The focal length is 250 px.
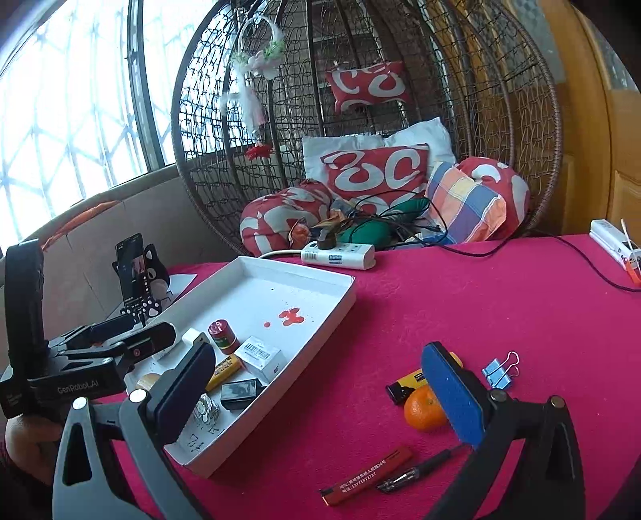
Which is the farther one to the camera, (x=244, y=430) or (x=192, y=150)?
(x=192, y=150)

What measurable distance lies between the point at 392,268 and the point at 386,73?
78.2 cm

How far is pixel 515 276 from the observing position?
0.289m

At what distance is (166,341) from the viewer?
146 millimetres

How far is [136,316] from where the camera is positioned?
0.373 meters

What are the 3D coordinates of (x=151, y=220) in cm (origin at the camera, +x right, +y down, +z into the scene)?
(-48.2, -14.5, 58.7)

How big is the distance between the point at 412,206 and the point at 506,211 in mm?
330

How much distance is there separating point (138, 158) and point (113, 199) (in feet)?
1.070

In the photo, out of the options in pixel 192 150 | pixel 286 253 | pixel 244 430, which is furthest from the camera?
pixel 192 150

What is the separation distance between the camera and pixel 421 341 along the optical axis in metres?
0.256

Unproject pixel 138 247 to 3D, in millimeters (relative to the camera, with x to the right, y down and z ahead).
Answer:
(-367, -48, 406)

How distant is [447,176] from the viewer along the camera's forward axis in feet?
1.790

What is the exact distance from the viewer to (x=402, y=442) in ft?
0.543

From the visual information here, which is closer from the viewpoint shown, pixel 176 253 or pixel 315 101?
pixel 176 253

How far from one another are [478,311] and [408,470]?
21.2 cm

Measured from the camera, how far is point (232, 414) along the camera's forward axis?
0.220 metres

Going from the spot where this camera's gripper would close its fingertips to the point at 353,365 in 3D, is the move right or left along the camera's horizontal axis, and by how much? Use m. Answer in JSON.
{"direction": "right", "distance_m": 0.038}

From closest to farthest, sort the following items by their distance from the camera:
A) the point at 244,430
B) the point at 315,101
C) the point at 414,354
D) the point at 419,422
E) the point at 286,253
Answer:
the point at 419,422
the point at 244,430
the point at 414,354
the point at 286,253
the point at 315,101

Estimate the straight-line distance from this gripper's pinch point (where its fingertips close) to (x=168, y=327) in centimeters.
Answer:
11.1

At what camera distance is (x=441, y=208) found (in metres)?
0.542

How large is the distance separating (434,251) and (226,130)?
702mm

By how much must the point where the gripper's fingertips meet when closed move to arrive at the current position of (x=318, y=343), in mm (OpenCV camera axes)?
(0, 46, 142)

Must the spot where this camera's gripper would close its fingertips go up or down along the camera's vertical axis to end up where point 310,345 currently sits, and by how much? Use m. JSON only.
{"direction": "down", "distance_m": 0.043}

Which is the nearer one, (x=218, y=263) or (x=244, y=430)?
(x=244, y=430)

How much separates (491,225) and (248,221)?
20.56 inches

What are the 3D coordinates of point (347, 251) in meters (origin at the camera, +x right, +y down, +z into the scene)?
(0.050, -0.033, 0.415)

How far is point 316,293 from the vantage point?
37.8 centimetres
